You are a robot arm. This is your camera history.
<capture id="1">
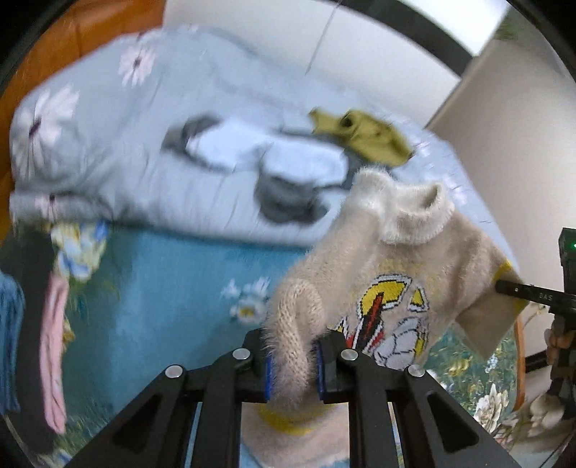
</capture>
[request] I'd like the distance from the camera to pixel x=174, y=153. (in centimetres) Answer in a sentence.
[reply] From the lens, pixel x=174, y=153 is about 40.4 centimeters away.
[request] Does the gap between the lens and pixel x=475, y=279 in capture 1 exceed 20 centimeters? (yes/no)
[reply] No.
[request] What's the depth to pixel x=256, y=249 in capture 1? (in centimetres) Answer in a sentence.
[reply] Measured from the camera, pixel x=256, y=249 in capture 1 is 43.9 centimeters away.
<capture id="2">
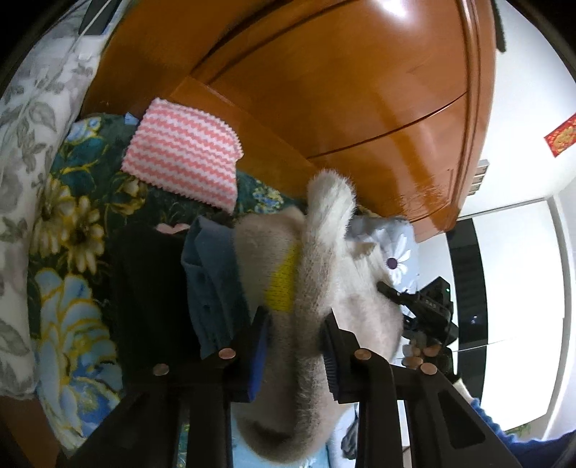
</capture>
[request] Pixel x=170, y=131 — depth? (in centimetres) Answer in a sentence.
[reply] In this image, the depth of pixel x=170, y=131 is roughly 24.6 centimeters.
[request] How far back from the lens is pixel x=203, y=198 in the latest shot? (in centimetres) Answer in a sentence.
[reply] Pixel x=203, y=198 in the latest shot appears at a camera distance of 31.3 centimeters.
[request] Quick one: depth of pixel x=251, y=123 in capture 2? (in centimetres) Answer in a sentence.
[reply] The range from the camera to pixel x=251, y=123 in capture 2 is 30.2 centimeters.
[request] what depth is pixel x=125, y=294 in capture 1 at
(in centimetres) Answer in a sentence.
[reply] From where the picture was taken, pixel x=125, y=294 in capture 1 is about 31.7 centimeters away.
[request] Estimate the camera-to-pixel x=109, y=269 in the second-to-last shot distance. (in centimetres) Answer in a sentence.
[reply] Along the camera's viewing axis, pixel x=109, y=269 in the second-to-last shot is 32.3 centimeters out.
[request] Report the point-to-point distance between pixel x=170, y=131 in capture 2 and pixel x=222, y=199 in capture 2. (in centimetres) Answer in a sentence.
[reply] The distance from pixel x=170, y=131 in capture 2 to pixel x=222, y=199 in capture 2 is 13.8 centimeters.
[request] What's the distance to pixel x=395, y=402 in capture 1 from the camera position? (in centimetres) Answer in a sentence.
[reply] The distance from the camera to pixel x=395, y=402 in capture 1 is 6.2 centimeters.
